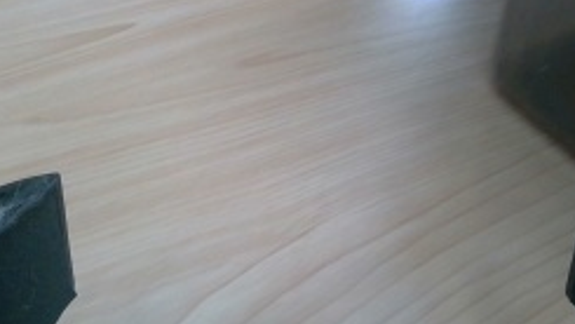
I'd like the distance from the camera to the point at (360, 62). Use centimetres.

The camera is 23.3 cm from the point at (360, 62).

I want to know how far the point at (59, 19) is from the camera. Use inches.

Its depth is about 10.0 in.

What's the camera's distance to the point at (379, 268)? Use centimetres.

Depth: 16.0 cm.

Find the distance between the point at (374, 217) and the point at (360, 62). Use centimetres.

The distance is about 8.7 cm.

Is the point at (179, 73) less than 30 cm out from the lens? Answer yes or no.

Yes.

